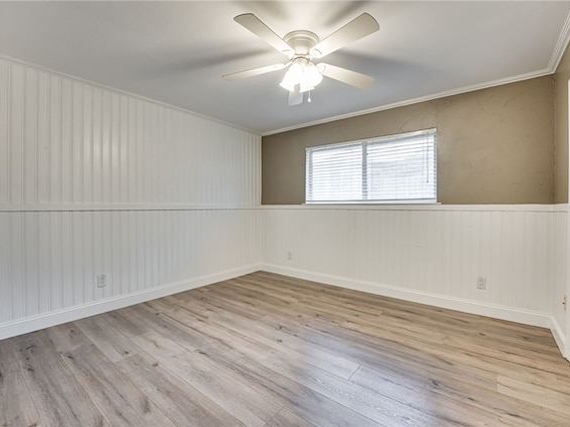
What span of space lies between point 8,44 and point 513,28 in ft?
12.1

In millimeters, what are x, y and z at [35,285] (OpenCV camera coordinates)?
(-2230, 640, 2508)

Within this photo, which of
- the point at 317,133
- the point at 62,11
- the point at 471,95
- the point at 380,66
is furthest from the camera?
the point at 317,133

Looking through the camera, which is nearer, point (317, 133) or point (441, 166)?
point (441, 166)

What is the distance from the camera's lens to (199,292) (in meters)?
3.62

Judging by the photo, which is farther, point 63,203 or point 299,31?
point 63,203

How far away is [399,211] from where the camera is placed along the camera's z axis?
3401 millimetres

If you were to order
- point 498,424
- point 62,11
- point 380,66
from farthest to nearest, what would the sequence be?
point 380,66, point 62,11, point 498,424

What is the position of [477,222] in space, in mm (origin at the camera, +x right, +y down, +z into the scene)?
(1963, 86, 2897)

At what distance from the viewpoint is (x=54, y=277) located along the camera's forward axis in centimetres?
262

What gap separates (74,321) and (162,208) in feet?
4.69

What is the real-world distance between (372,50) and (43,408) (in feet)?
10.5

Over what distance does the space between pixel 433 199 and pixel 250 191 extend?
8.83ft

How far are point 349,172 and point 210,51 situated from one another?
2332mm

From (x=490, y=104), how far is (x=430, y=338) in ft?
7.69

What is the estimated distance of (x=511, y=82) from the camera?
2.72 m

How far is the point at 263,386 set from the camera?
1752 mm

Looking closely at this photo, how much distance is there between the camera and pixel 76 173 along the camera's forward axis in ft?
9.06

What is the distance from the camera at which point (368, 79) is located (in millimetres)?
2111

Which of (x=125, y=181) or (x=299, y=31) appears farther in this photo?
(x=125, y=181)

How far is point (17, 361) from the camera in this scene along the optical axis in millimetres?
2004

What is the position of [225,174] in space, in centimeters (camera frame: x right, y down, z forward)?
(-90, -58, 424)

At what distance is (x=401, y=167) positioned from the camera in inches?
135
